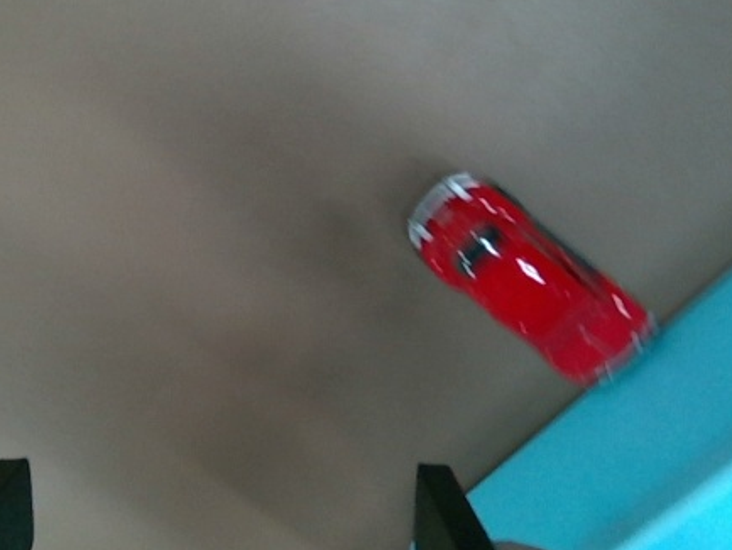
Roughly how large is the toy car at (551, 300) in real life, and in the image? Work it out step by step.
Real size ≈ 11.8 cm
Edges: (425, 195), (626, 362)
Apparent size = √((626 − 425)² + (362 − 195)²) = 261 px
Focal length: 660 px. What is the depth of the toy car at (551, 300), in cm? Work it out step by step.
Distance = focal length × real size / apparent size = 660 × 11.8 / 261 = 29.8 cm
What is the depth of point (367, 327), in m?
0.321
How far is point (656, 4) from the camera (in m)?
0.260
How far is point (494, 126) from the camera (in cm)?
28.4
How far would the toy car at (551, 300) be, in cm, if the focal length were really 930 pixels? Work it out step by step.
Distance = focal length × real size / apparent size = 930 × 11.8 / 261 = 42.0 cm
